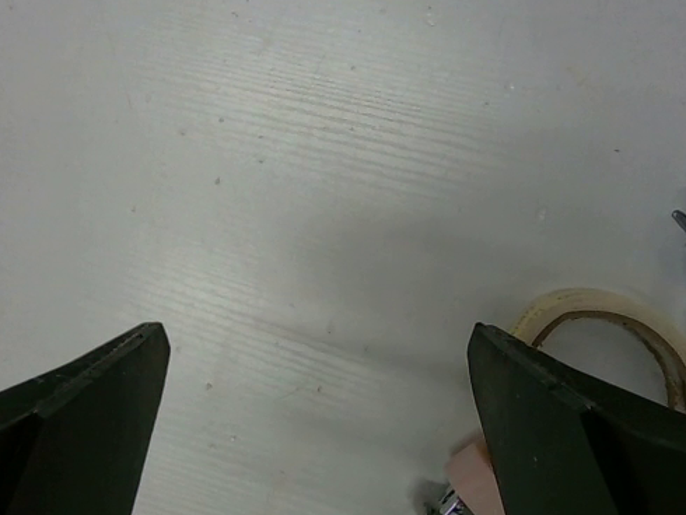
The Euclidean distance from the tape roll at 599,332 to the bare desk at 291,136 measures 5.6 inches.
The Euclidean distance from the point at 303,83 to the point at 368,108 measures 1.1 inches.
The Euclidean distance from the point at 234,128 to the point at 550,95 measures 4.8 inches.
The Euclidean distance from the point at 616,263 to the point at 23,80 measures 10.0 inches.
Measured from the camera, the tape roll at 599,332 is 8.5 inches away.
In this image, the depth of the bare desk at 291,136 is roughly 8.7 inches.
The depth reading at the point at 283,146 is 8.7 inches.
